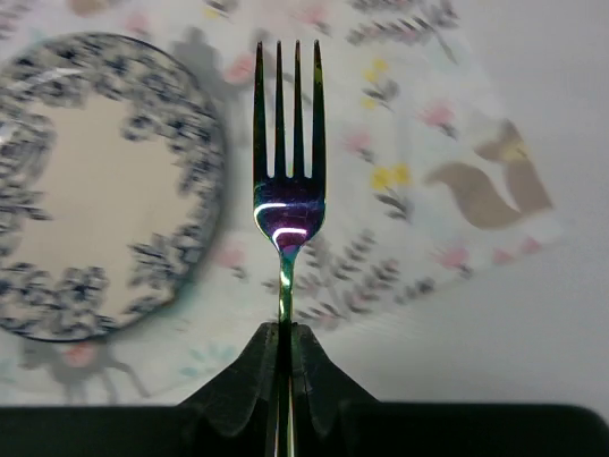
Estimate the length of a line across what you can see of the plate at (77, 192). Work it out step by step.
True size ≈ 21.4 cm
Edges: (72, 340), (84, 34)
Size in pixels = √((84 - 72)² + (340 - 34)²) = 306 px
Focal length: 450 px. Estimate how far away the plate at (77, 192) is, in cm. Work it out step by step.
Distance from the camera = focal length × true size / size in pixels = 450 × 21.4 / 306 = 31.5 cm
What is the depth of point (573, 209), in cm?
26.0
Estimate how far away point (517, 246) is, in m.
0.262
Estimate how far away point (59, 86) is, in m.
0.316
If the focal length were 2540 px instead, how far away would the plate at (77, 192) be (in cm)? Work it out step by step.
Distance from the camera = focal length × true size / size in pixels = 2540 × 21.4 / 306 = 177.6 cm
